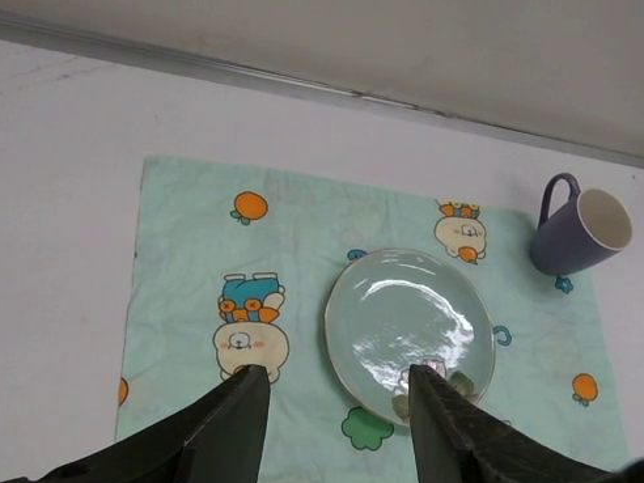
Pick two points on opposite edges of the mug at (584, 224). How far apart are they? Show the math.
Actual size: about 10.1 cm
Edge pixels: (572, 273), (594, 189)
Size in pixels = sqrt((594 - 572)^2 + (273 - 189)^2) = 87 px
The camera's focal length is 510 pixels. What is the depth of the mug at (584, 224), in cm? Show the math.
Distance from the camera = focal length * actual size / size in pixels = 510 * 10.1 / 87 = 59.2 cm
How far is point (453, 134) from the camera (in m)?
0.689
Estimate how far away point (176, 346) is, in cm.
47.5
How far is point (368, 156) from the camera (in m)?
0.626
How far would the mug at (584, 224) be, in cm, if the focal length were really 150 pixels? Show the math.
Distance from the camera = focal length * actual size / size in pixels = 150 * 10.1 / 87 = 17.4 cm
